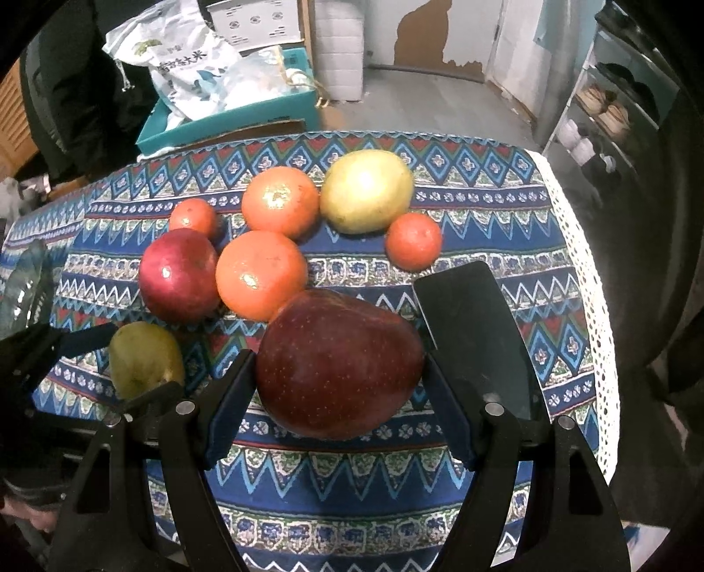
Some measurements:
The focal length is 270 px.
Given point [442, 150] and point [270, 82], the farther one from the lens is point [270, 82].
The camera sees point [435, 212] at a depth of 24.5 cm.
Of point [228, 263] and point [547, 211], the more remote from the camera is point [547, 211].
